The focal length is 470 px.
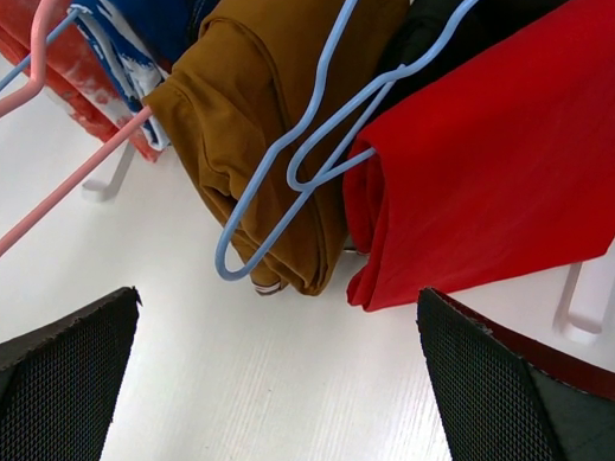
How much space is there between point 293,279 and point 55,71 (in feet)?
0.842

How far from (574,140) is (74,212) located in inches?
19.93

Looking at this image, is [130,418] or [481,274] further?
[130,418]

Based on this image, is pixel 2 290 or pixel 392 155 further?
pixel 2 290

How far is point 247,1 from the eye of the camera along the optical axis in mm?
235

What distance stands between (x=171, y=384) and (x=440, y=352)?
0.403 m

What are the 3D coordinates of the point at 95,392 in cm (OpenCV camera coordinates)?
(-5.4, 4.1, 11.5)

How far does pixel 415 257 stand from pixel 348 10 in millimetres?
184

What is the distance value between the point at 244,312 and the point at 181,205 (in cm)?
14.3

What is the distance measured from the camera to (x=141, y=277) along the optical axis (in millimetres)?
505

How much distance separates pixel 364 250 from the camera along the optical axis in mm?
410

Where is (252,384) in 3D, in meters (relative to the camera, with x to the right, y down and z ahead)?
(-0.055, 0.154, 0.461)

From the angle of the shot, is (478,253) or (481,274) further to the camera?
(481,274)

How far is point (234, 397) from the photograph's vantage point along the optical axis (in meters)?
0.460

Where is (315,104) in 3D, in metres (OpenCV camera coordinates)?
(0.003, -0.045, 0.166)

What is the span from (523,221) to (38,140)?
55.8 cm

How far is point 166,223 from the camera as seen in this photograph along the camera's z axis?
51.8cm

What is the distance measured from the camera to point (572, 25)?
228 millimetres

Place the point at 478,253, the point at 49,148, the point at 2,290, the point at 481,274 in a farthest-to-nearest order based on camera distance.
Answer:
1. the point at 49,148
2. the point at 2,290
3. the point at 481,274
4. the point at 478,253

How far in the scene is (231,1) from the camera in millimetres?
234

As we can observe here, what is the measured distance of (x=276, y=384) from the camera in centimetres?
45.8

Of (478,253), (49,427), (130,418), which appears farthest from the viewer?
(130,418)

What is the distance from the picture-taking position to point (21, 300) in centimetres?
51.6
